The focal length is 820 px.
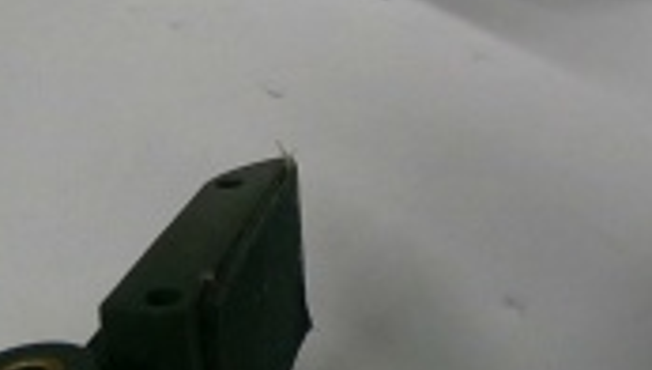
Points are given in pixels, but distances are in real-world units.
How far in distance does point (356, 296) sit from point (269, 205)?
0.115 feet

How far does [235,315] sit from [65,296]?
0.061 metres

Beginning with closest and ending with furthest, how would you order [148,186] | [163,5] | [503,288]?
[503,288]
[148,186]
[163,5]

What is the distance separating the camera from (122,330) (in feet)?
0.229

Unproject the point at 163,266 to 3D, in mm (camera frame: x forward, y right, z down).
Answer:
(76, -14, 7)

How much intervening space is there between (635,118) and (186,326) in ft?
0.275

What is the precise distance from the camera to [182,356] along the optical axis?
0.226ft

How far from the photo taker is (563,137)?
12.4 cm

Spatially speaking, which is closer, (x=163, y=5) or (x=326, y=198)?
(x=326, y=198)

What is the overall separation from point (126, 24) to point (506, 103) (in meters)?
0.071

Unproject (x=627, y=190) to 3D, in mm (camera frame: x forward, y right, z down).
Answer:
(117, 45, 1)

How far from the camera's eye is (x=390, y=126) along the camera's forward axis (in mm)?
132

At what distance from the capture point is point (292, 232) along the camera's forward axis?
0.308 feet

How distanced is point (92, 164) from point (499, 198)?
66 mm

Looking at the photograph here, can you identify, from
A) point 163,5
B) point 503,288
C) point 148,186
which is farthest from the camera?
point 163,5

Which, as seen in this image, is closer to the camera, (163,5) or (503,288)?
(503,288)

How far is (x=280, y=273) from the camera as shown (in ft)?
0.292

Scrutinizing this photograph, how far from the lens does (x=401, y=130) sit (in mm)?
131

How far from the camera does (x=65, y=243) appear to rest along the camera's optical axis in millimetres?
133

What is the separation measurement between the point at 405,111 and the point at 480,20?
0.023m

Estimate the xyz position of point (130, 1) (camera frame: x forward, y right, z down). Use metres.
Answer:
(0.158, -0.035, -0.034)

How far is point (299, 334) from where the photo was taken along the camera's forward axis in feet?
0.370
